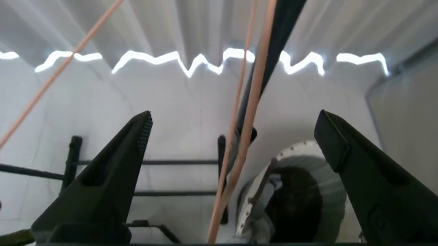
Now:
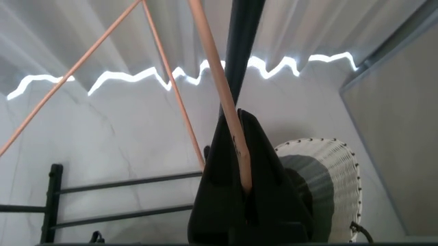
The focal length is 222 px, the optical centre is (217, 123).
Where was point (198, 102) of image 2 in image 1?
[217, 91]
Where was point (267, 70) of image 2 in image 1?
[291, 65]
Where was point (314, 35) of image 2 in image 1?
[346, 33]
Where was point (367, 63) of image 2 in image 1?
[401, 68]
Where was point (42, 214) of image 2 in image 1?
[60, 182]
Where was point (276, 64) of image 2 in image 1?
[301, 60]
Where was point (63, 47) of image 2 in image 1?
[92, 23]
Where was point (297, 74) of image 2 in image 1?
[322, 73]
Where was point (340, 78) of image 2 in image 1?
[368, 81]
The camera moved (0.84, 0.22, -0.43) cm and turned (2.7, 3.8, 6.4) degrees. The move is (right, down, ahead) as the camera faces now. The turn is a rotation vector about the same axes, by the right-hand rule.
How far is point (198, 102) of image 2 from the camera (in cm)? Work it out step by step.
Match in image 1: (217, 91)
Lens distortion: small
With the camera's turn undone = (217, 91) rotated by (-2.7, -3.8, -6.4) degrees = (199, 103)
Disparity in x = 199 - 198 = 1 px, too small to triangulate
Depth ~ 118.5 cm
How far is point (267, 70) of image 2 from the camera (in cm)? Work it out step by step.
Match in image 1: (291, 65)
Lens distortion: small
With the camera's turn undone = (291, 65) rotated by (-2.7, -3.8, -6.4) degrees = (268, 70)
Disparity in x = 268 - 267 = 1 px, too small to triangulate
Depth ~ 126.0 cm
